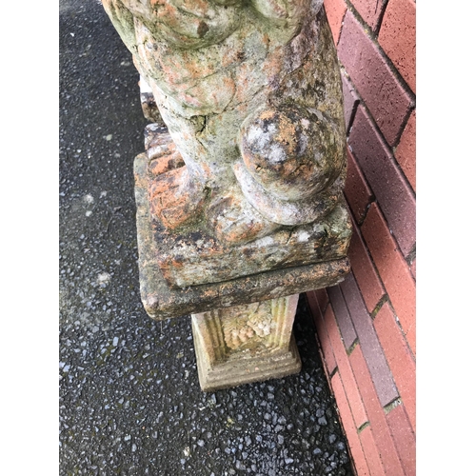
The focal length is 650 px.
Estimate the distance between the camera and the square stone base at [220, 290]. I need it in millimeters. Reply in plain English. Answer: It's about 754 mm away.
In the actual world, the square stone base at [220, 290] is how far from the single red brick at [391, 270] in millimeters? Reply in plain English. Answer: It comes to 207 mm.
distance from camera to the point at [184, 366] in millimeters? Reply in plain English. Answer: The depth is 1078 mm.
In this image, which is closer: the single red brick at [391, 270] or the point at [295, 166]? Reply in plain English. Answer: The point at [295, 166] is the nearer one.
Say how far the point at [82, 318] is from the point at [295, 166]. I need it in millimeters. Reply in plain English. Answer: roughly 650 mm
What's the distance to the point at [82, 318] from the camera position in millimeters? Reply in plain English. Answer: I'd say 1149 mm.
